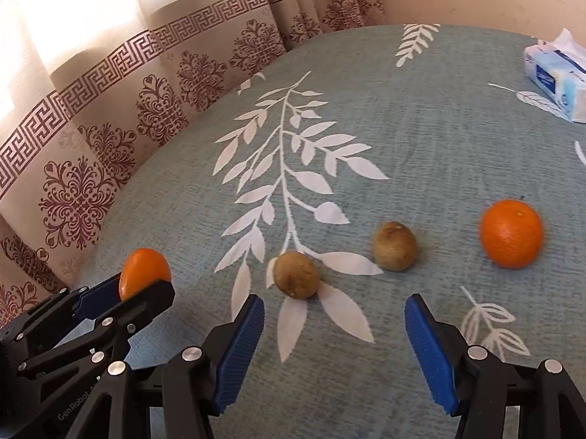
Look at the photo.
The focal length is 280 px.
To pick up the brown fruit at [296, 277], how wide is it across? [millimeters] The brown fruit at [296, 277]: about 29 mm.
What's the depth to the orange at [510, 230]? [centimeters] Looks like 12 cm.
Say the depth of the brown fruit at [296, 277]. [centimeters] Its depth is about 15 cm.
